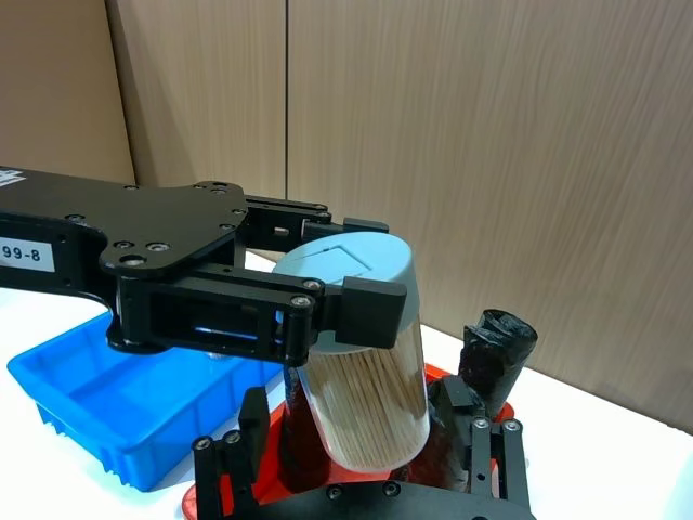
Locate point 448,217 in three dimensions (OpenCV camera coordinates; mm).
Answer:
(132, -55, 540)

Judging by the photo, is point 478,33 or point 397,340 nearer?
point 397,340

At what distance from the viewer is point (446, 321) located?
600 millimetres

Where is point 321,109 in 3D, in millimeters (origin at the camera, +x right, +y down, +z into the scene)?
(-33, -208, 587)

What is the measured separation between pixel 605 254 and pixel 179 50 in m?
0.689

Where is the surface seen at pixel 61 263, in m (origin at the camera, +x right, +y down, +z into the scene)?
(-0.094, 0.001, 0.139)

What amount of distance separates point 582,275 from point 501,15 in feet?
0.948

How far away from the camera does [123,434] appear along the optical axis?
415mm

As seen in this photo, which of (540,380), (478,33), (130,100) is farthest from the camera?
(130,100)

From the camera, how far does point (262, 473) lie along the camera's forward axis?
36.8cm

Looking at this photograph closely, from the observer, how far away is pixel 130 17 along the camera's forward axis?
0.728 metres

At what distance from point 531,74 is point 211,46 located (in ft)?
1.555

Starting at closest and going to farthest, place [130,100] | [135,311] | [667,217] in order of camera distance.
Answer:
1. [135,311]
2. [667,217]
3. [130,100]

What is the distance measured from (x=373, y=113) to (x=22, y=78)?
0.573 m

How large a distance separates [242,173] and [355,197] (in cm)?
22.5

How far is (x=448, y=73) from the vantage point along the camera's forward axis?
47.6cm

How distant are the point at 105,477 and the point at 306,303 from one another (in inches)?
14.66

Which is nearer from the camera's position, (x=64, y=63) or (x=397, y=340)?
(x=397, y=340)

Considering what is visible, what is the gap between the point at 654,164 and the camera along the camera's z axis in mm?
400

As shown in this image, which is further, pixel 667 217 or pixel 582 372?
pixel 582 372

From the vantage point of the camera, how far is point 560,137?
0.437 meters

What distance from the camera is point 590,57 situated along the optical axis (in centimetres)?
39.9

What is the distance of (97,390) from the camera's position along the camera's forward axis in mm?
459
